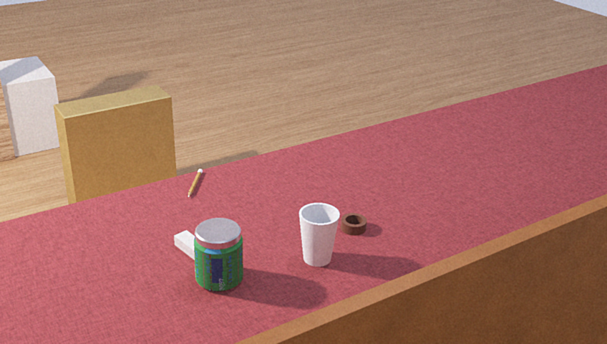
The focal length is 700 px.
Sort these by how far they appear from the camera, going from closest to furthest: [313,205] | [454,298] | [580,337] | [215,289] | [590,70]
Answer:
1. [454,298]
2. [580,337]
3. [215,289]
4. [313,205]
5. [590,70]

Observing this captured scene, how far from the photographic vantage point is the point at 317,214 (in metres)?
1.207

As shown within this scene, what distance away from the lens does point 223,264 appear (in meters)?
1.100

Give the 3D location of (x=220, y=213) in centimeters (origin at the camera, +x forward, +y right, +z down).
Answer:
(133.2, -15.8, 7.9)

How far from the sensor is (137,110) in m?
2.577

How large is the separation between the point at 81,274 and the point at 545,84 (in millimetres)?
1381

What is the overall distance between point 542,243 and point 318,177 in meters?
0.682

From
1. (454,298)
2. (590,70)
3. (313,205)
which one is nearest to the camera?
(454,298)

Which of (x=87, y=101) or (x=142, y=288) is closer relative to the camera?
(x=142, y=288)

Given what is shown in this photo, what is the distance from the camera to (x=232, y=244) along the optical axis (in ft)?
3.596

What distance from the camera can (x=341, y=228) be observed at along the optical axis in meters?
1.298

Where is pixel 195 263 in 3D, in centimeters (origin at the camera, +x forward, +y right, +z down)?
(112.4, -17.2, 14.6)

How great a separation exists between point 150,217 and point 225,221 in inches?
9.51

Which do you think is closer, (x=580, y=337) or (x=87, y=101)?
(x=580, y=337)

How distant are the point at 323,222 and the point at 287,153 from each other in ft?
1.243

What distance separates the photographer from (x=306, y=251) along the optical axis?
1.188 metres

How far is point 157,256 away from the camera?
120.9cm

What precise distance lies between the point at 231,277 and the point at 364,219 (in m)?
0.298

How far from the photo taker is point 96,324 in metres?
1.054

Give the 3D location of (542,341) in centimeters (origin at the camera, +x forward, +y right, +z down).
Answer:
(95.0, 32.2, 22.8)

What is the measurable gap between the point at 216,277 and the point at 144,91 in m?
1.687

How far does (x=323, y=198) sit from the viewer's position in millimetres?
1392

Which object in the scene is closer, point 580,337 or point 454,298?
point 454,298
